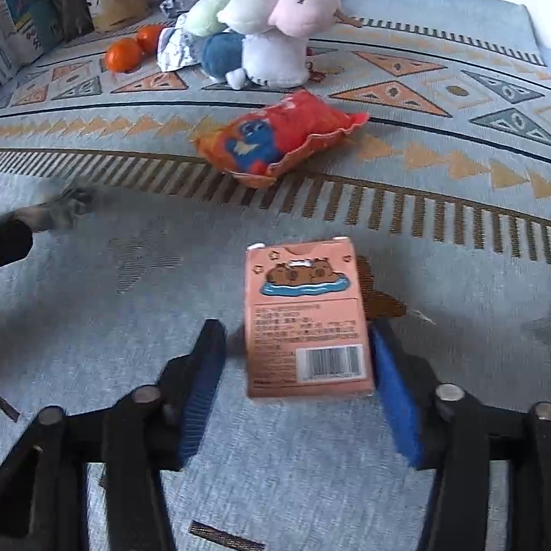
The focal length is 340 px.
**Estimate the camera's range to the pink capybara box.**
Approximately 11.1cm.

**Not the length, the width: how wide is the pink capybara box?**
Approximately 4.1cm.

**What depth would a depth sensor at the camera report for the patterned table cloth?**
Approximately 9.4cm.

